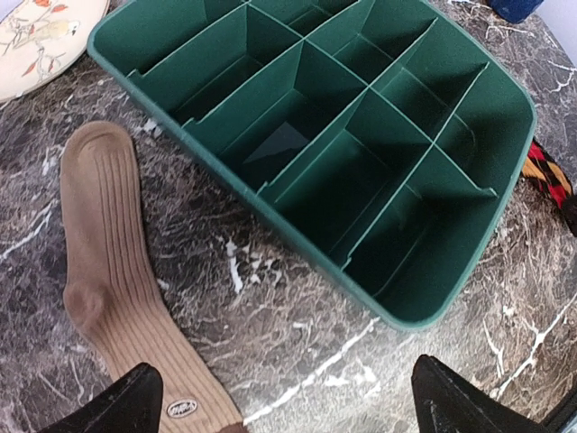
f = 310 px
Input: How far apart, point to point, are the surface at (135, 236) and the surface at (480, 129)? [cm]
Output: About 33.1 cm.
Input: From this vantage point, how far off is the surface at (474, 361)? [cm]
Output: About 23.0 cm.
Input: Taking 35 cm as the threshold, is the surface at (210, 373) beyond it from the camera?
Output: No.
Input: Work out how far the surface at (427, 195) is from the camera's viewpoint. [cm]
Output: About 24.0 cm.
Input: does the surface at (246, 307) exceed 30 cm in distance from the camera
Output: No.
